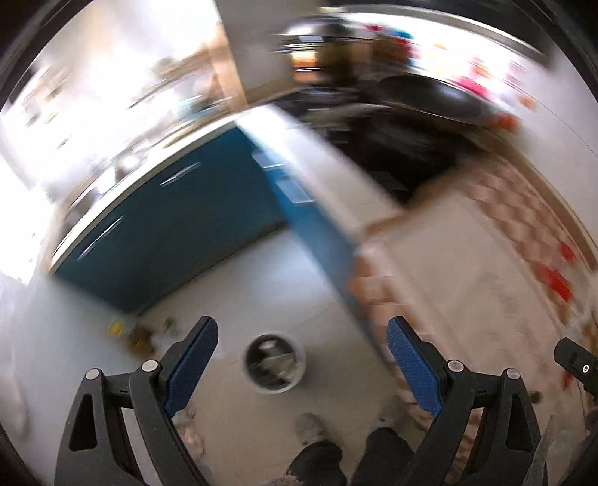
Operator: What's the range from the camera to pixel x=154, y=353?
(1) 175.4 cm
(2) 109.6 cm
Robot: 2
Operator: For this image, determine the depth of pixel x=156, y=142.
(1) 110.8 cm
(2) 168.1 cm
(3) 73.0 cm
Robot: 3
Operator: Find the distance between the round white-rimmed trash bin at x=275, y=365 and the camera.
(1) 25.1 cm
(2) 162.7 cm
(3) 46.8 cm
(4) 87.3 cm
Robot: 4
